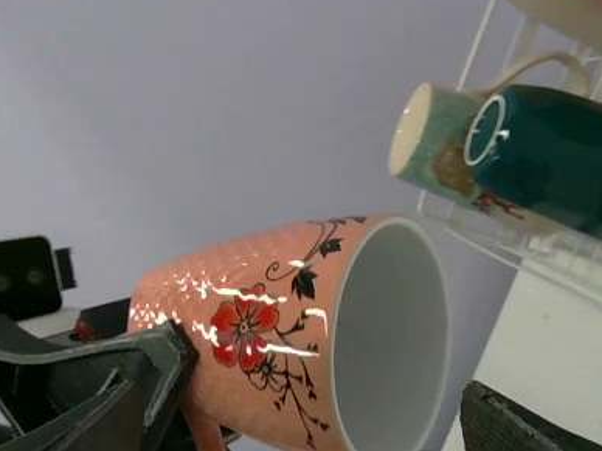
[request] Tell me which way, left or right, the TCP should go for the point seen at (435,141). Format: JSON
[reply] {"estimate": "right"}
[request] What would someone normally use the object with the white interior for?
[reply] Drinking hot beverages
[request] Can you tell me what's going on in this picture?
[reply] A robot gripper is close to a shiny pinkish-orange mug with a flower design, while other mugs sit on a white rack against a plain greyish background.
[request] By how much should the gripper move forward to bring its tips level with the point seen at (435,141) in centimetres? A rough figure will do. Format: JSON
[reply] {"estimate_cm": 29}
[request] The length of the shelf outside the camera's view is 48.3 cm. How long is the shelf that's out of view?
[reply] 48.3 cm
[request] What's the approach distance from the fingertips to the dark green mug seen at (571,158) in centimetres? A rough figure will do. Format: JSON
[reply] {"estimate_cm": 23}
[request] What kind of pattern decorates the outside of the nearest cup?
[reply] Floral
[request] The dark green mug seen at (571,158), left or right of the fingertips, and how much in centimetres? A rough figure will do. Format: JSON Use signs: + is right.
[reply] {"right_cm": 16}
